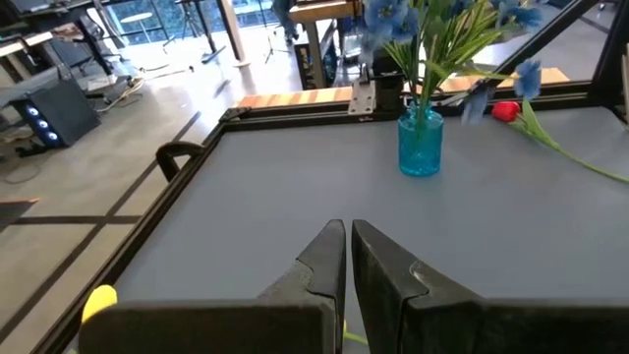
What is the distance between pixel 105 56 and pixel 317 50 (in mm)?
3486

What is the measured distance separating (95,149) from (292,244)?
287.1 centimetres

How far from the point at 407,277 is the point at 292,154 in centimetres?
53.3

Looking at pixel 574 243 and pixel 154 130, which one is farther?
pixel 154 130

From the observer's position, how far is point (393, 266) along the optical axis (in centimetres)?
7.1

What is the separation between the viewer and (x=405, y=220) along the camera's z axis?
1.384ft

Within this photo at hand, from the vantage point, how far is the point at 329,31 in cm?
247.0

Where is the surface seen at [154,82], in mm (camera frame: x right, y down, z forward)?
(-1949, -1170, 3780)

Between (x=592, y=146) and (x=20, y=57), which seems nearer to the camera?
(x=592, y=146)

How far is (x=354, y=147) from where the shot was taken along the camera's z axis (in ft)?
1.895

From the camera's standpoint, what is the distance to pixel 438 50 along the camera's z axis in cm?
35.9

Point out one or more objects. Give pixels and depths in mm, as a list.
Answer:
- blue vase (421, 145): 457 mm

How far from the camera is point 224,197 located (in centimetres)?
52.4

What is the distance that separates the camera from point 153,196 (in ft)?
6.458

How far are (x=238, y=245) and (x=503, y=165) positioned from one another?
15.91 inches

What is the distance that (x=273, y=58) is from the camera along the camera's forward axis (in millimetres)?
3719

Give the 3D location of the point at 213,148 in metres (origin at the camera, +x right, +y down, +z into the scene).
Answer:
(-0.214, -0.064, 0.655)

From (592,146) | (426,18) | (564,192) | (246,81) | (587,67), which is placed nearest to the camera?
(426,18)
